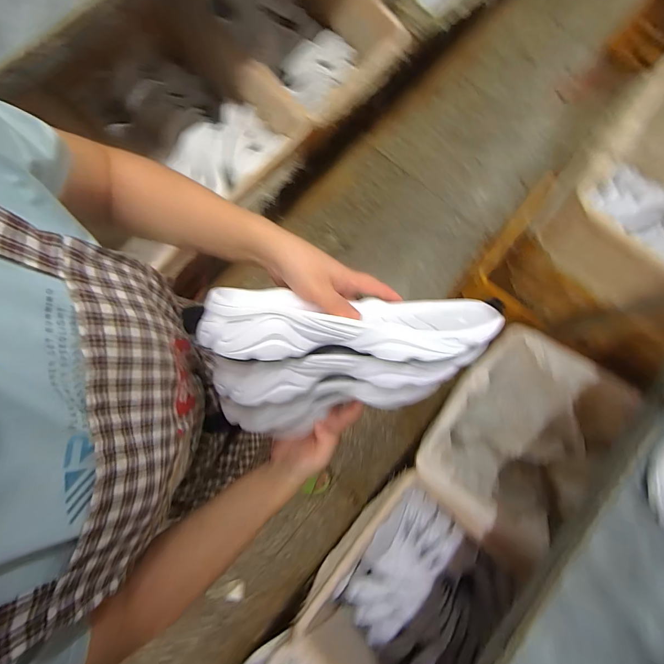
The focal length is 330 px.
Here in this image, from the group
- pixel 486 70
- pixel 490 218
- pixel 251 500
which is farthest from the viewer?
pixel 486 70

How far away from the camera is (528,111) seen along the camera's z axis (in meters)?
1.700

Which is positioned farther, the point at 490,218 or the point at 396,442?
the point at 490,218

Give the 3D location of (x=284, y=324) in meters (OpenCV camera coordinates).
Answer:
(-0.039, -0.006, 0.272)

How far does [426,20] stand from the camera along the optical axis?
1.160 m

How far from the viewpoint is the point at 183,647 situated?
116.4 centimetres

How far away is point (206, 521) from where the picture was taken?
0.355 m

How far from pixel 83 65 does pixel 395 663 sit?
6.533 ft

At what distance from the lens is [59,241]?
215 millimetres

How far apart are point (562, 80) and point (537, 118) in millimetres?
240

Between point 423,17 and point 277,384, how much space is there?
1.474m

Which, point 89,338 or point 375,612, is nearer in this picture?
point 89,338

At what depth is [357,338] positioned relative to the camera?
287mm

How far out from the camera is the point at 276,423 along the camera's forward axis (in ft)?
1.147

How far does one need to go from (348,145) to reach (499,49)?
3.334 feet

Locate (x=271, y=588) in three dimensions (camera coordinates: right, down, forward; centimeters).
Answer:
(-22.0, 94.5, 119.9)

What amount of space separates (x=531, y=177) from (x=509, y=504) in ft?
4.882

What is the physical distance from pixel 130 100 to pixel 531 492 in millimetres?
1833

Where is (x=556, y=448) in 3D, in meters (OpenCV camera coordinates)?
(0.641, 0.333, 0.923)

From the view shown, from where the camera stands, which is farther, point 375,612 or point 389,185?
point 389,185

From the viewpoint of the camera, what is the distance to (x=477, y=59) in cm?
169.8

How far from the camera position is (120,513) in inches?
8.44

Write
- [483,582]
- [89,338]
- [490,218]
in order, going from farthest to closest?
1. [490,218]
2. [483,582]
3. [89,338]
